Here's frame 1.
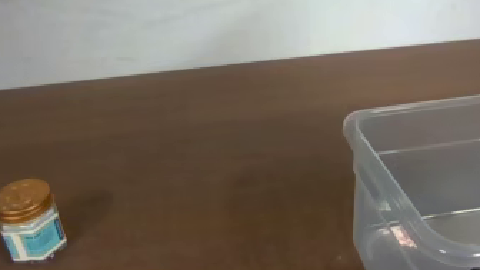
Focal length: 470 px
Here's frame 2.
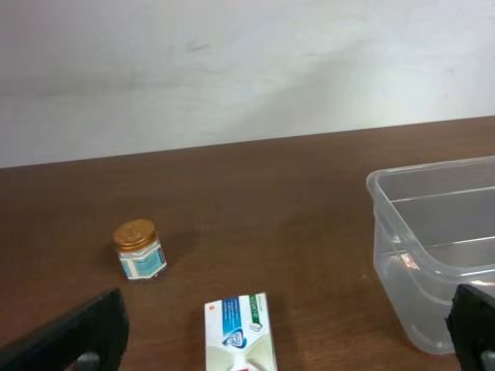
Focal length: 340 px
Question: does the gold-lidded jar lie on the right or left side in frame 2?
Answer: left

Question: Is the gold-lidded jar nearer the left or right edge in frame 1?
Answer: left

